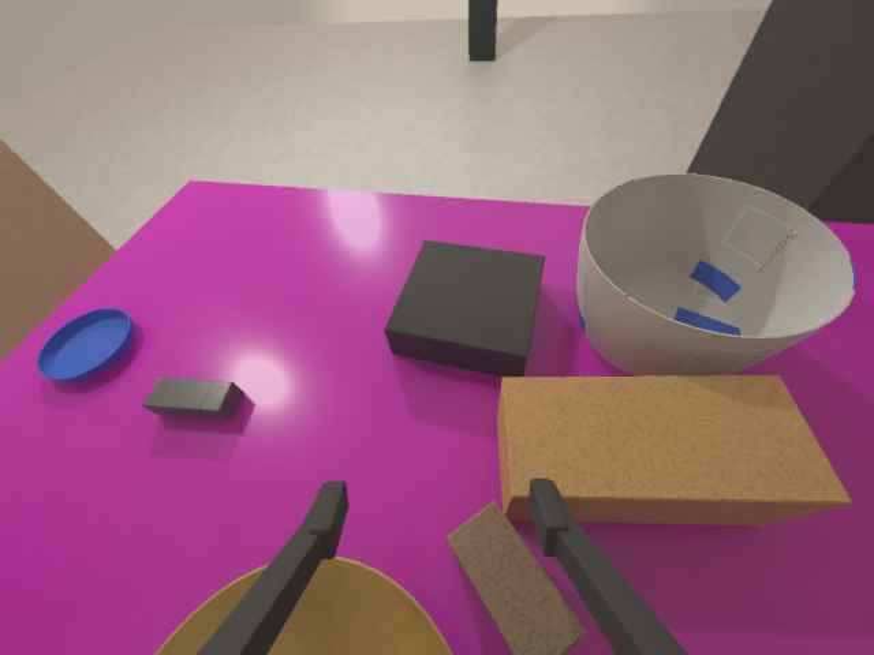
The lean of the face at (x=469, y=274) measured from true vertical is 90 degrees.
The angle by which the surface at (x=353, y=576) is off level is 53 degrees.
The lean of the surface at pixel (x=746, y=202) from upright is 5 degrees.
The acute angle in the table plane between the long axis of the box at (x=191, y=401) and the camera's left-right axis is 6 degrees.
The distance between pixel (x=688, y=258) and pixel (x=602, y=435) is 206 millimetres.
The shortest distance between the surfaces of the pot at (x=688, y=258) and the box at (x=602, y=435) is 12 millimetres.
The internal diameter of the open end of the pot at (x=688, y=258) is 141 millimetres.
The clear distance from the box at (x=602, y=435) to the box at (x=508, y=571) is 8 millimetres.
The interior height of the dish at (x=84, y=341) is 9 millimetres.
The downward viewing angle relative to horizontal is 54 degrees.
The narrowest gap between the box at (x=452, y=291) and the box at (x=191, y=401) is 115 millimetres.
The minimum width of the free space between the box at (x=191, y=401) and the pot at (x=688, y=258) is 255 millimetres.
